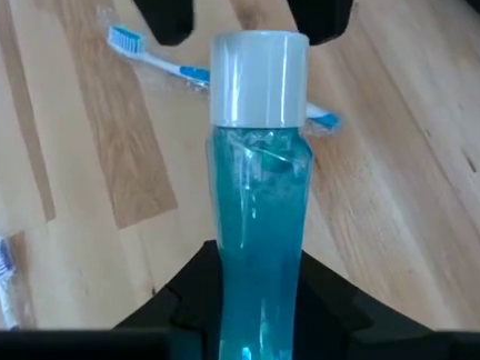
<question>Could a parallel gripper set to 0.9 cm close around the white cap at (x=259, y=57)?</question>
<answer>No.</answer>
